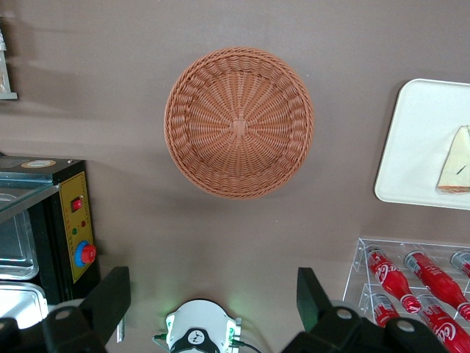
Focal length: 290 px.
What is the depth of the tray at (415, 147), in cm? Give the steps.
Physical span ≈ 26.9 cm
Edge pixels: (421, 204), (434, 81)
Span in pixels = sqrt((434 - 421)^2 + (204 - 81)^2) = 124 px
Distance = focal length * physical span / span in pixels = 290 * 26.9 / 124 = 62.9 cm
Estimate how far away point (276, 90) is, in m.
0.571
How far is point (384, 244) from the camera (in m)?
0.688
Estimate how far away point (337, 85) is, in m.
0.577
